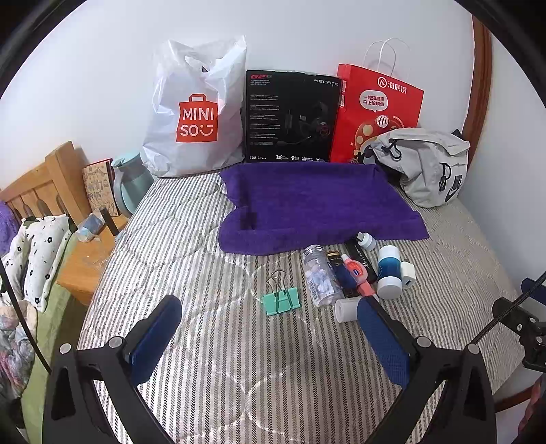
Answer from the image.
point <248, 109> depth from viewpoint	40 cm.
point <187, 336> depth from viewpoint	21 cm.
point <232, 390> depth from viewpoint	17 cm.
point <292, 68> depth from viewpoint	38 cm.
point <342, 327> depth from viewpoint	23 cm.
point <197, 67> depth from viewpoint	32 cm.
